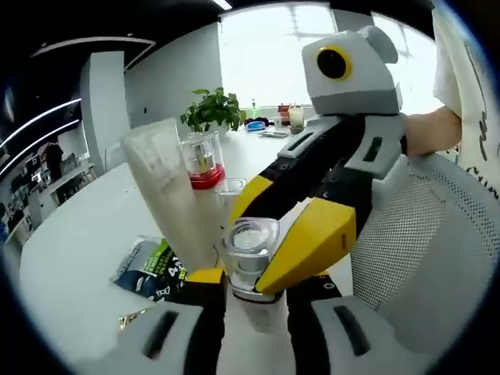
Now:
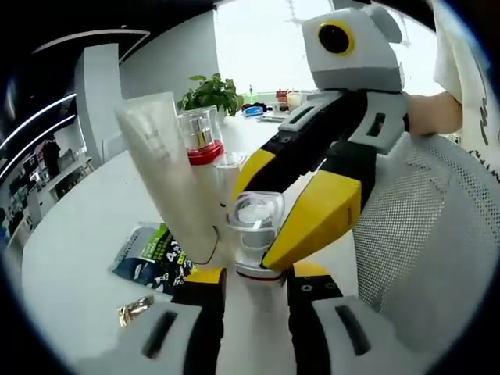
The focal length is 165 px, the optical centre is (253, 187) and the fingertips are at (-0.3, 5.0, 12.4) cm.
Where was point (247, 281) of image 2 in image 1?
[243, 303]
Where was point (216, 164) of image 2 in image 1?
[218, 190]
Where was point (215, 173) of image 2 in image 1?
[216, 196]
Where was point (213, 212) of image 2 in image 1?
[213, 233]
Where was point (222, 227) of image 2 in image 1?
[220, 250]
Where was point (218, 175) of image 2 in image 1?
[219, 198]
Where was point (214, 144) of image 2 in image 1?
[216, 169]
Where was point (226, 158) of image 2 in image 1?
[227, 184]
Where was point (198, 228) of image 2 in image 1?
[199, 247]
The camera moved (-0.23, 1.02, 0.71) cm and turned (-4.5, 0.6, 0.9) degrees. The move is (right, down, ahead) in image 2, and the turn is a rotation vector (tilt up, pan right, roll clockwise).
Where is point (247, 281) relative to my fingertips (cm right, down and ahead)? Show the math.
In image 1: (243, 303)
Lens distortion: too large to triangulate
Depth by eye ~ 9.8 cm
Right of the camera ~ -0.4 cm
Down from the camera ~ 6.3 cm
Offset = (right, down, depth) - fingertips = (-0.4, 6.3, 9.8) - (-0.3, 5.0, 12.4) = (-0.1, 1.3, -2.6) cm
If I closed now, would that point be between the fingertips? maybe
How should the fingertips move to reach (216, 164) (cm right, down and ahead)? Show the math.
In image 1: (218, 190)
Lens distortion: small
Without the rotation = (218, 190) rotated by (4.5, -0.6, -0.9) degrees = (216, 178)
Disparity in y = 178 - 164 = 14 px
Pixels from centre = 178 - 187 = -9 px
Depth = (focal length * move down - pixels from centre * move ahead) / disparity = (165 * 1.02 - (-9) * 0.71) / 14 = (168.3 - (-6.39)) / 14 = 174.69 / 14 = 12.5 cm
Right of the camera = (x - centre x) * depth / focal length = (216 - 253) * 12.5 / 165 = -2.8 cm
Down from the camera = (y - centre y) * depth / focal length = (164 - 187) * 12.5 / 165 = -1.7 cm
Offset = (right, down, depth) - fingertips = (-2.8, -1.7, 12.5) - (-0.3, 5.0, 12.4) = (-2.5, -6.7, 0.1) cm
If I closed now, would that point be between the fingertips? no
